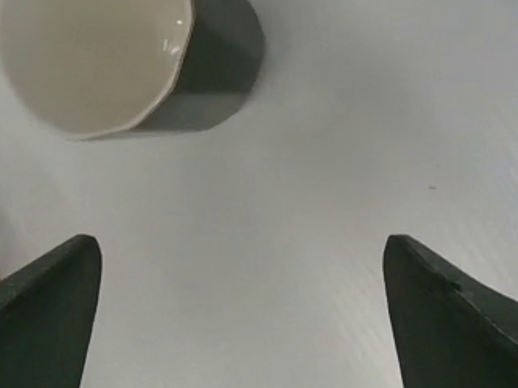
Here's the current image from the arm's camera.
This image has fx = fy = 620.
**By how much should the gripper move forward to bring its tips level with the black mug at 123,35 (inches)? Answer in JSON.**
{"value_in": 4.6}

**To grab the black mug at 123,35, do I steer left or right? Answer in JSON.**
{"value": "left"}

